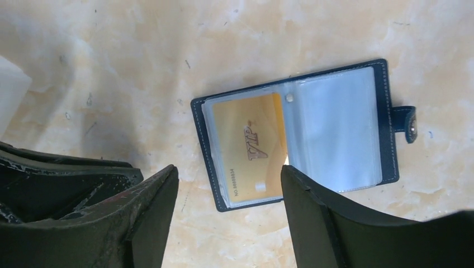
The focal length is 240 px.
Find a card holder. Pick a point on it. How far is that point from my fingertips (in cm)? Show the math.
Where the fingertips would meet: pixel (230, 168), depth ≈ 14.9 cm
Card holder: pixel (320, 116), depth ≈ 19.7 cm
Forward = object depth − fingertip depth = 19.7 − 14.9 = 4.8 cm
Right of the fingertips ≈ 7.1 cm
Down from the fingertips ≈ -3.6 cm
Straight-line distance = √(forward² + right² + down²) = √(4.8² + 7.1² + (-3.6)²) = 9.3 cm
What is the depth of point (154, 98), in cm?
20.4
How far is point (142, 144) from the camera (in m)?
0.212
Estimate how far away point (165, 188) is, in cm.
11.7
